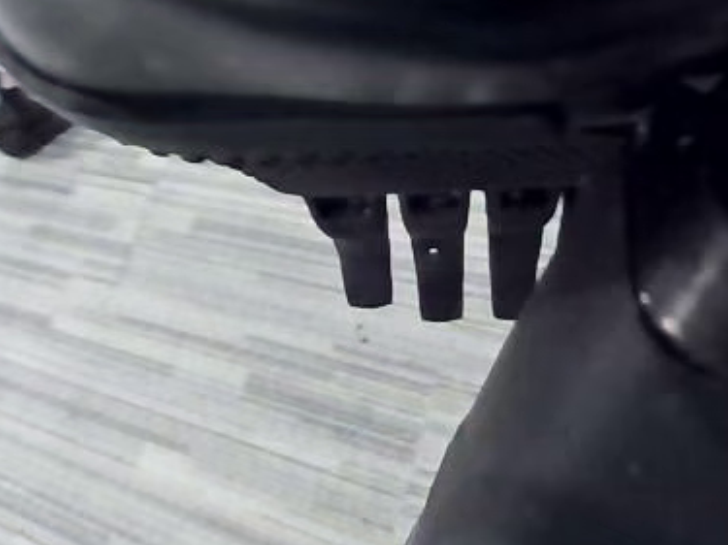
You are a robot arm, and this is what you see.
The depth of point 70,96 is 72 mm.
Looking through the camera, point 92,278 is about 911 mm away.
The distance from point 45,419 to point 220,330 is 277 mm.
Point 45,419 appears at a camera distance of 880 mm.
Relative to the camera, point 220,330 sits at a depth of 794 mm.
